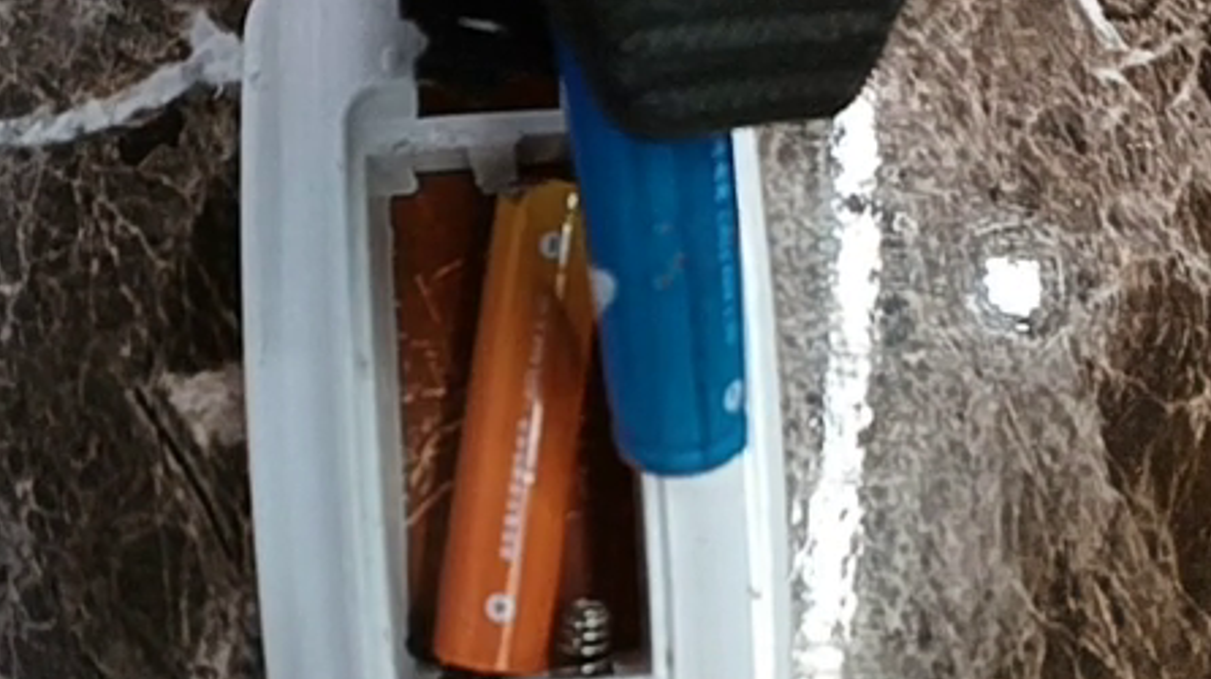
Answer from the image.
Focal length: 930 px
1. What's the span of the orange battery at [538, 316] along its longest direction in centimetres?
~4.1 cm.
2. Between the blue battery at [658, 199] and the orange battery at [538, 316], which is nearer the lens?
The blue battery.
